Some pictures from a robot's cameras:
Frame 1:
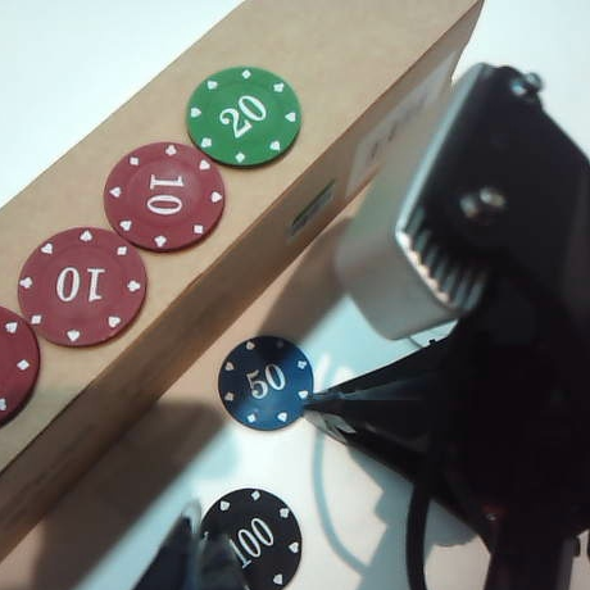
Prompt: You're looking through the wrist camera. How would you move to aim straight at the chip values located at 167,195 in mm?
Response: left: 19 mm / up: 21 mm

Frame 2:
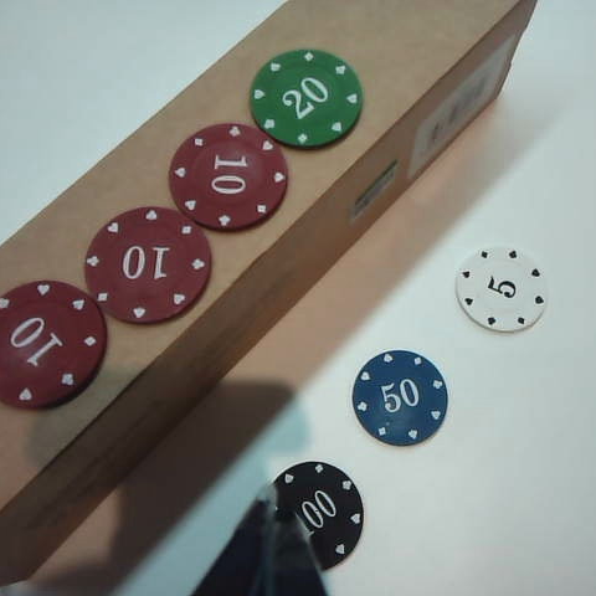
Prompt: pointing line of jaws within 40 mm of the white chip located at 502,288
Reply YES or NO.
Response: NO

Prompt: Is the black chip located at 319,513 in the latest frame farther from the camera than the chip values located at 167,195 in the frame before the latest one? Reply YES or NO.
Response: YES

